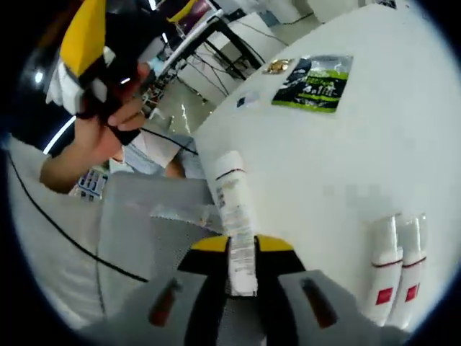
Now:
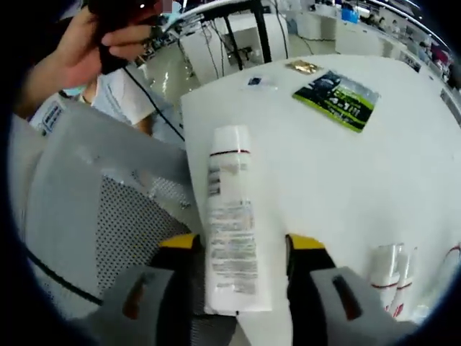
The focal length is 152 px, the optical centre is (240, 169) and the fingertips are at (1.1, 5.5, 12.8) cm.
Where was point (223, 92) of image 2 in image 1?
[220, 122]
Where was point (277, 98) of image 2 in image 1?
[260, 110]
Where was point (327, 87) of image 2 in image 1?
[300, 78]
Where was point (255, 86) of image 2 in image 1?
[242, 107]
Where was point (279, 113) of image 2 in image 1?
[263, 125]
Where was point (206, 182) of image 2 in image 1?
[217, 198]
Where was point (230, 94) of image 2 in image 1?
[225, 122]
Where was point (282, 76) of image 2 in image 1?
[261, 86]
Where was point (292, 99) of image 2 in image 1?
[271, 106]
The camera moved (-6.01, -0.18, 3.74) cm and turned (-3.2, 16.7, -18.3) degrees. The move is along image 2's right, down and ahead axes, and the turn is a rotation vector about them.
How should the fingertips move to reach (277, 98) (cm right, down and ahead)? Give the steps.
Same point in image 1: (260, 110)
Lens distortion: small
Corrected for the turn = (260, 110) rotated by (3.2, -16.7, 18.3) degrees = (235, 103)
Parallax in x = 235 − 277 = -42 px
Pixels from centre = 235 − 240 = -5 px
Depth = (focal length × move right − pixels from centre × move ahead) / parallax = (152 × (-6.01) − (-5) × 3.74) / (-42) = (-913.52 − (-18.7)) / (-42) = -894.82 / (-42) = 21.3 cm
Right of the camera ≈ 5.8 cm
Down from the camera ≈ -11.0 cm
Offset = (right, down, depth) − fingertips = (5.8, -11.0, 21.3) − (1.1, 5.5, 12.8) = (4.7, -16.5, 8.5) cm
Would closing now pinch that exact spot? no
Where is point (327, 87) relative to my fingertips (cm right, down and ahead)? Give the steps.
Same point in image 1: (300, 78)
Lens distortion: too large to triangulate
Depth by eye ≈ 19.5 cm
Right of the camera ≈ 14.5 cm
Down from the camera ≈ -13.6 cm
Offset = (right, down, depth) − fingertips = (14.5, -13.6, 19.5) − (1.1, 5.5, 12.8) = (13.4, -19.1, 6.7) cm
Would closing now pinch that exact spot? no
